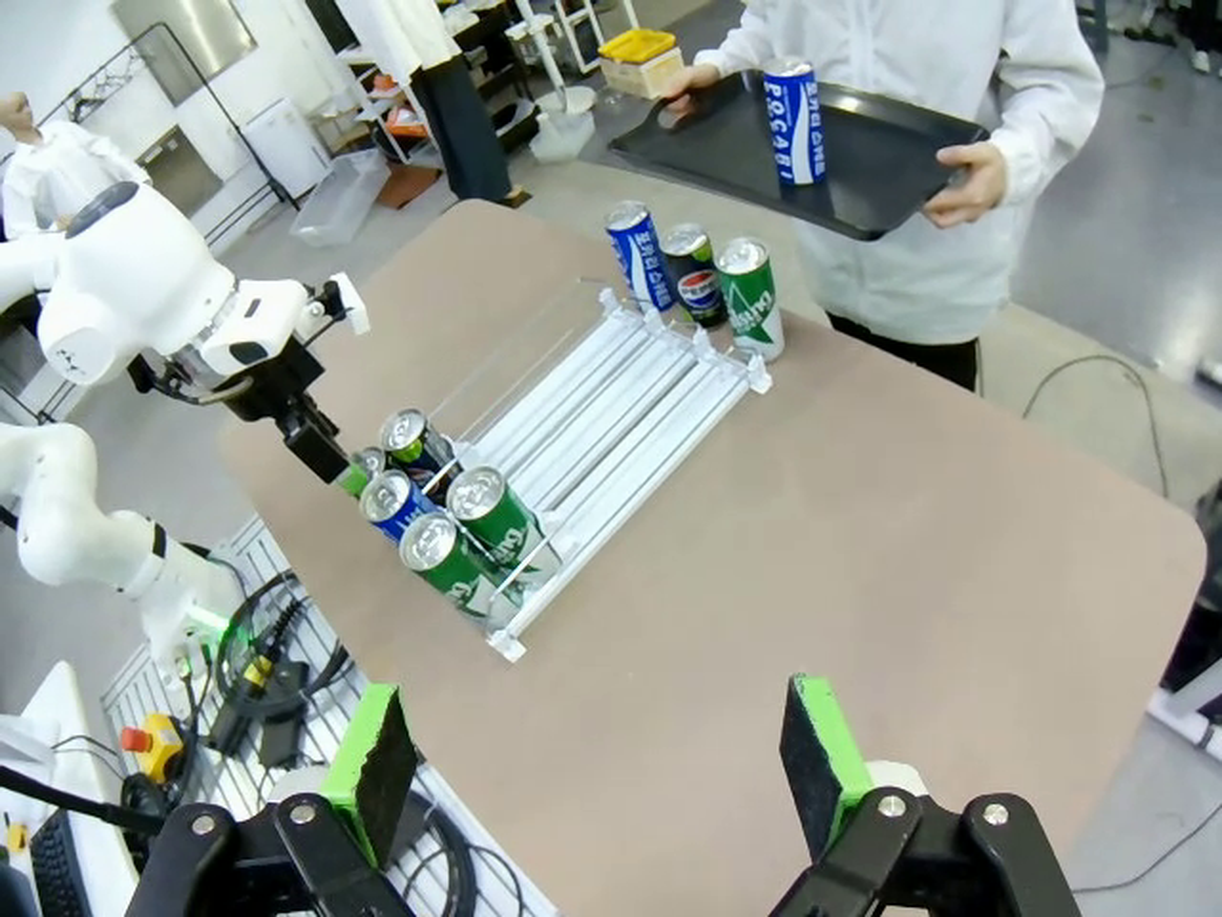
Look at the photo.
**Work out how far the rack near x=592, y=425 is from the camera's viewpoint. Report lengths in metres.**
Relative to the camera, the rack near x=592, y=425 sits at a depth of 0.732 metres.

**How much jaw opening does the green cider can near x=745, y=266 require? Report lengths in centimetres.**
In reality, the green cider can near x=745, y=266 is 4.9 centimetres wide.

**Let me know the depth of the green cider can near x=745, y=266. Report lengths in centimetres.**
The estimated depth of the green cider can near x=745, y=266 from the camera is 61.9 centimetres.

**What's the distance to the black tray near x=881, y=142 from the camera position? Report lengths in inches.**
In camera coordinates, the black tray near x=881, y=142 has a depth of 24.0 inches.

